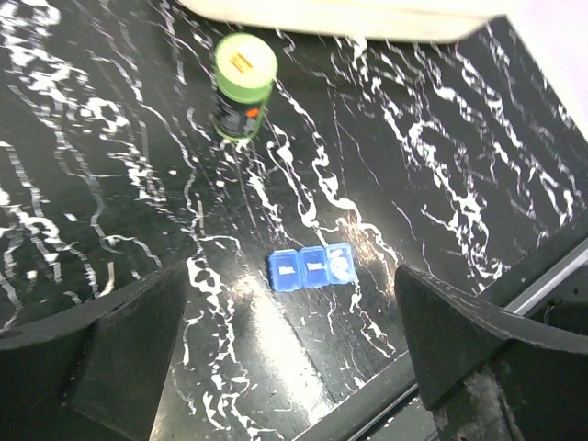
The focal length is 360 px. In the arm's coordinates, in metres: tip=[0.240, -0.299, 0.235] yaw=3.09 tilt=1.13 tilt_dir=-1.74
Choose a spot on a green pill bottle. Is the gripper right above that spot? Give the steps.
Green pill bottle: pixel (245, 69)
Going straight down, the gripper lands at: (238, 295)
Gap right in the image ≈ -0.014 m
Gap up in the image ≈ 0.174 m
Image right, in the arm's axes = (cos(yaw), sin(yaw)) = (cos(3.09), sin(3.09)) = (-0.999, 0.052)
Image up, in the arm's axes = (-sin(yaw), cos(yaw)) = (-0.052, -0.999)
Move = gap right × image right + gap up × image up = -0.014 × (-0.999, 0.052) + 0.174 × (-0.052, -0.999) = (0.005, -0.175) m
Target = tip + move = (0.240, -0.299) + (0.005, -0.175) = (0.245, -0.474) m
Length of the move = √(0.005² + (-0.175)²) = 0.175 m
Lined up (within 0.02 m)? 0.175 ≥ 0.02, so no
